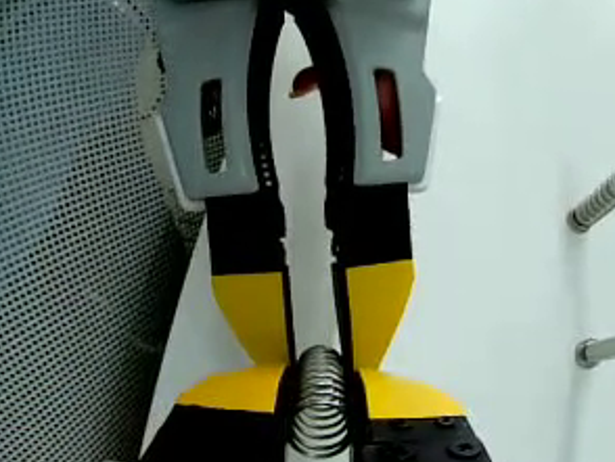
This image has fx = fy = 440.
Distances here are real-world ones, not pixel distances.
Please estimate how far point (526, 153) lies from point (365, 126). 0.175 m.
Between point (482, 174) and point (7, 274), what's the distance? 0.267 m.
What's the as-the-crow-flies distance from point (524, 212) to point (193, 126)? 0.196 m.
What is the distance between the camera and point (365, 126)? 0.122 m.
